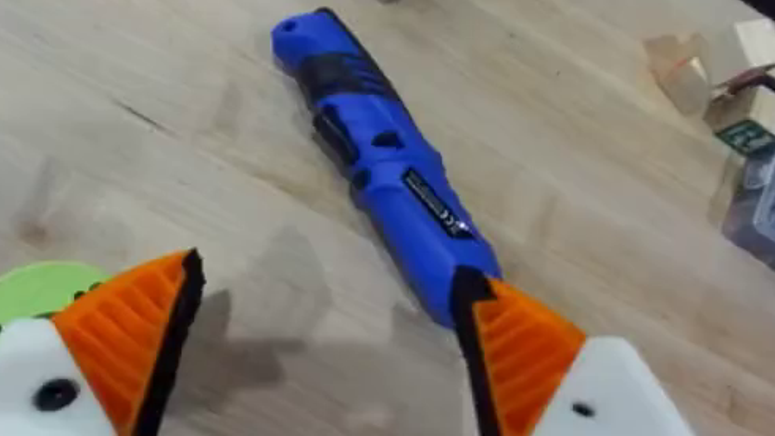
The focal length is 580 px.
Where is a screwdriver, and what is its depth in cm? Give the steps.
Pixel: (385, 168)
Opposite edges: (350, 184), (421, 137)
Apparent size = √((421 - 350)² + (184 - 137)²) = 85 px
Actual size ≈ 4.6 cm
Depth = focal length · actual size / apparent size = 580 · 4.6 / 85 = 31.4 cm
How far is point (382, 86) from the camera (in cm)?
31.9
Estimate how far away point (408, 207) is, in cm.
30.2
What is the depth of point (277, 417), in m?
0.30
